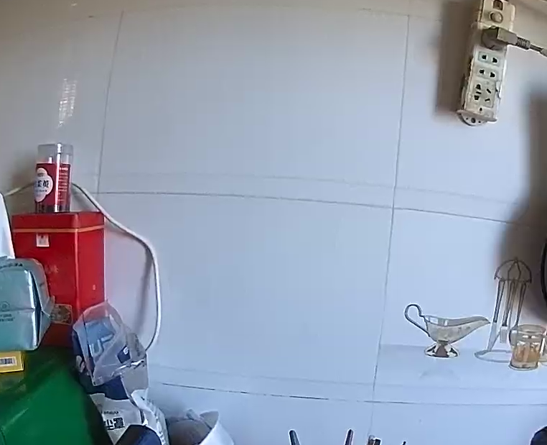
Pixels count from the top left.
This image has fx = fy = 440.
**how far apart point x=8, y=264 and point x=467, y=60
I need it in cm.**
65.8 cm

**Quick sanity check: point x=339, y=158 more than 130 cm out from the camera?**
No

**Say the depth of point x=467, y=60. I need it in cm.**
55.7 cm

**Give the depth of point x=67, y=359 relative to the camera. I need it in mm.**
528 mm

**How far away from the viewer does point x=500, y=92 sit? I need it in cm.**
54.6 cm

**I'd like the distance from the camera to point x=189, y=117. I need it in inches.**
24.8 in

